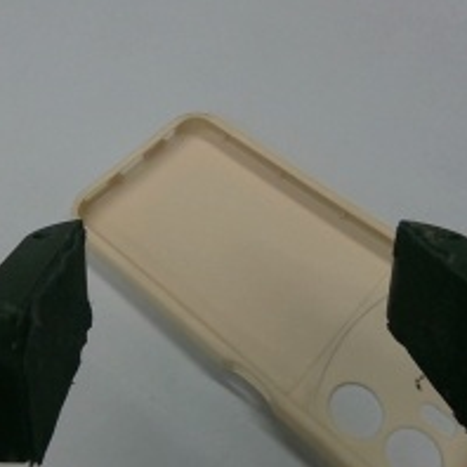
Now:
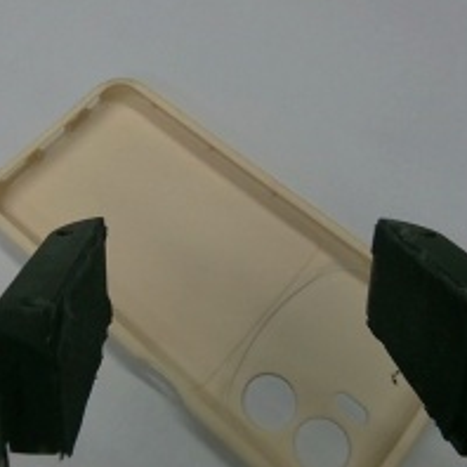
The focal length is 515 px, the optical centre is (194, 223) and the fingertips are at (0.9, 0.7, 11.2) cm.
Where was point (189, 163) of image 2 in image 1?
[262, 189]
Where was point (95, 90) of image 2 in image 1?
[172, 123]
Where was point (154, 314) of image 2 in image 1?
[236, 325]
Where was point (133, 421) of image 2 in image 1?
[218, 427]
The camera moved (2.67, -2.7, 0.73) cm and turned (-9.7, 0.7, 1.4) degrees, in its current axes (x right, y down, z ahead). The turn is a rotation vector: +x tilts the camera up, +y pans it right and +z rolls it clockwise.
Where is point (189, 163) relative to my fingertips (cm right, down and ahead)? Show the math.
Match in image 1: (262, 189)
Lens distortion: small
Corrected for the turn = (262, 189) rotated by (9.7, -0.7, -1.4) degrees = (255, 98)
Shift in x = 255 - 189 = 66 px
Pixels from centre = 255 - 194 = 61 px
Depth = (focal length × move right - pixels from centre × move ahead) / shift = (515 × 2.67 - 61 × 0.73) / 66 = (1375.05 - 44.53) / 66 = 1330.52 / 66 = 20.2 cm
Right of the camera = (x - centre x) × depth / focal length = (189 - 194) × 20.2 / 515 = -0.2 cm
Down from the camera = (y - centre y) × depth / focal length = (163 - 223) × 20.2 / 515 = -2.4 cm
From the fingertips = (right, down, depth) - fingertips = (-0.2, -2.4, 20.2) - (0.9, 0.7, 11.2) = (-1.1, -3.1, 9.0) cm
Is that point where the fingertips would close? no
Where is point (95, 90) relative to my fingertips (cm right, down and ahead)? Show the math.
Match in image 1: (172, 123)
Lens distortion: small
Corrected for the turn = (172, 123) rotated by (9.7, -0.7, -1.4) degrees = (161, 29)
Shift in x = 161 - 95 = 66 px
Pixels from centre = 161 - 194 = -33 px
Depth = (focal length × move right - pixels from centre × move ahead) / shift = (515 × 2.67 - (-33) × 0.73) / 66 = (1375.05 - (-24.09)) / 66 = 1399.14 / 66 = 21.2 cm
Right of the camera = (x - centre x) × depth / focal length = (95 - 194) × 21.2 / 515 = -4.1 cm
Down from the camera = (y - centre y) × depth / focal length = (90 - 223) × 21.2 / 515 = -5.5 cm
From the fingertips = (right, down, depth) - fingertips = (-4.1, -5.5, 21.2) - (0.9, 0.7, 11.2) = (-5.0, -6.2, 10.0) cm
Is that point where the fingertips would close? no
